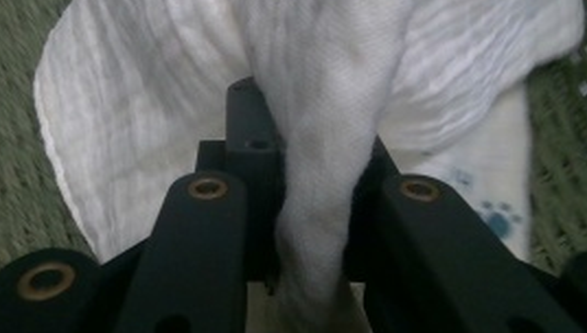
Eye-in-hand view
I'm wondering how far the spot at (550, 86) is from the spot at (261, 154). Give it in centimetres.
17.2 cm
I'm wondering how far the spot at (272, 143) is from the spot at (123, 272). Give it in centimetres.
3.5 cm
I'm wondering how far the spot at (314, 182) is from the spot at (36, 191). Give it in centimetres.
14.7 cm
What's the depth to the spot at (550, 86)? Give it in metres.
0.209 m
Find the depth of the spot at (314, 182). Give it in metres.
0.083 m
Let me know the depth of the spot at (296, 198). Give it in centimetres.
8.6 cm
